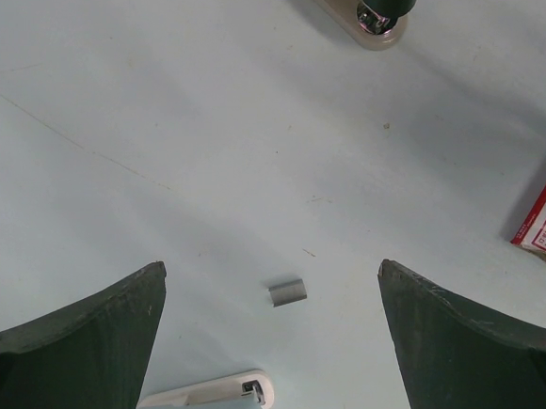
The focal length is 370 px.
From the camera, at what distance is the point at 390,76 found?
253mm

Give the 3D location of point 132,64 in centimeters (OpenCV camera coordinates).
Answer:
(-10.1, -10.1, 26.7)

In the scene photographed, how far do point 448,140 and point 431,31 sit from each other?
74 millimetres

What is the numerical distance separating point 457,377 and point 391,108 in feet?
0.675

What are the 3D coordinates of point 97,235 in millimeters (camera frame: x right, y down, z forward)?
(-133, 24, 277)

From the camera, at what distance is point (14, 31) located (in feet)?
0.891

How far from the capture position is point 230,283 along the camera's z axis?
10.67 inches

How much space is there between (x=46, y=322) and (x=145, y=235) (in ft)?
0.634

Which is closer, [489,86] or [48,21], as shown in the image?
[489,86]

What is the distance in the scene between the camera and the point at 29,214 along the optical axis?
0.919ft

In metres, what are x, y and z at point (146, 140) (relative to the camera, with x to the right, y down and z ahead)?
(-0.092, -0.047, 0.269)

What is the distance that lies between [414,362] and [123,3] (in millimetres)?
288

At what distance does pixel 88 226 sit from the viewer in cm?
27.7

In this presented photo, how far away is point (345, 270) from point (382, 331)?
5.3 cm

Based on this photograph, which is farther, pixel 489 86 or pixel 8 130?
pixel 8 130

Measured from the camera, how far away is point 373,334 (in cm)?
26.5

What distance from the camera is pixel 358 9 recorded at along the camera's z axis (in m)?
0.241

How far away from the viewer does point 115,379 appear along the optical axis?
10.1cm

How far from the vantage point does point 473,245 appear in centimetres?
25.6

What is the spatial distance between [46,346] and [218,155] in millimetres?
204

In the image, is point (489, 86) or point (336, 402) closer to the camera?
point (489, 86)
